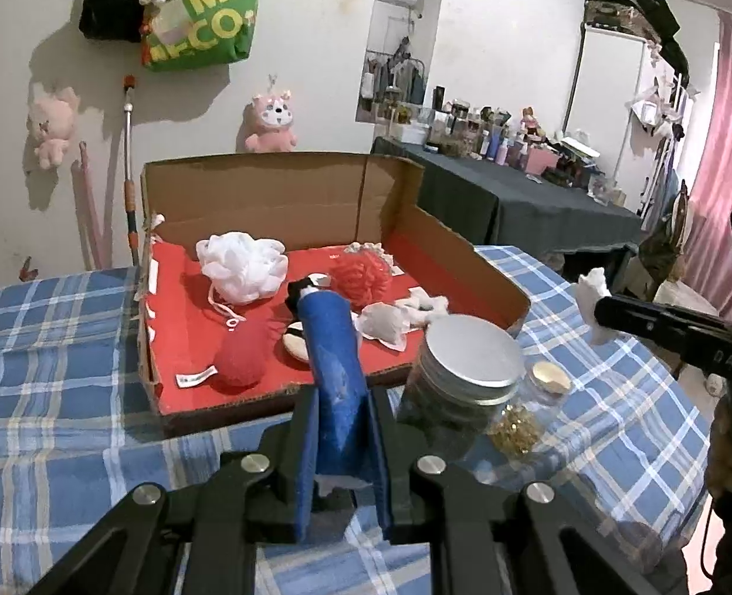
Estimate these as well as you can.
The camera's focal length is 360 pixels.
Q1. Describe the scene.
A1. A black gripper holds a blue cylindrical object in front of an open cardboard box with a red interior, which contains soft items such as a white mesh puff. Two jars stand beside the box on a blue plaid cloth, and another black gripper holds something white at the right. Behind them are a dark-covered table crowded with bottles and a pale wall with pink plush toys hanging on it.

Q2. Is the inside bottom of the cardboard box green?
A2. No, the inside bottom of the box is red.

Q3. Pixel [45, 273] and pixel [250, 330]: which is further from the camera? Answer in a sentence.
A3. Pixel [45, 273] sits farther back.

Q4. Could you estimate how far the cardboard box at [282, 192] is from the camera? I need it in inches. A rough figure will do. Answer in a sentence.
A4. That's 17 in.

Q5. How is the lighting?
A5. Bright indoor light, with some shadows

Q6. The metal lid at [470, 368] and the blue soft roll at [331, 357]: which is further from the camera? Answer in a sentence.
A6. The metal lid sits farther back.

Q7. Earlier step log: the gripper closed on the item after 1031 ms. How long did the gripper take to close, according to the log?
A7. The log says it took 1031 ms.

